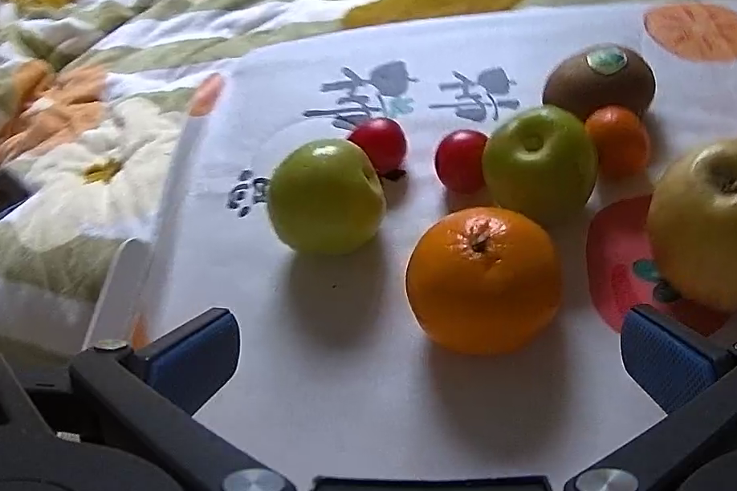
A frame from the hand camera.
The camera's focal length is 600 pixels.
> To get the orange at column 482, row 273 centred in the shot as soon as possible, should the camera turn left or right?
(A) right
(B) left
A
> Reading the photo as a north-up map, which of the kiwi or the green apple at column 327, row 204 would you reach first when walking in from its northern edge?
(A) the kiwi
(B) the green apple
A
> Going from the bottom of the image toward the top, which do you get to later: the kiwi or the orange at column 482, row 273?
(A) the orange
(B) the kiwi
B
> If this photo were flipped left-to-right, would the orange at column 482, row 273 appear to the right or left of the green apple?
(A) right
(B) left
B
> Suppose the kiwi slid a tiny bit left within the picture. Would its on-screen distance from the green apple grow?
(A) no
(B) yes
A
